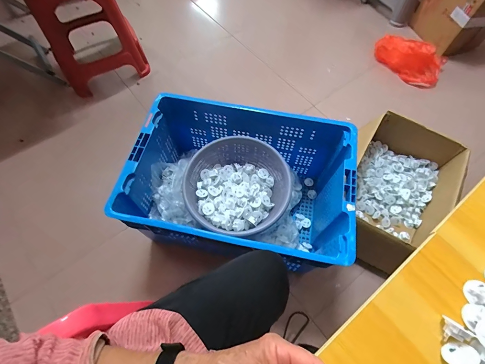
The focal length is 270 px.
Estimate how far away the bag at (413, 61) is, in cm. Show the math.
Endpoints: (374, 46), (440, 72)
Real size ~ 33.4 cm
Size in the image = sqrt((440 - 374)**2 + (72 - 46)**2) = 71 px
Depth = focal length * real size / size in the image = 270 * 33.4 / 71 = 127.0 cm
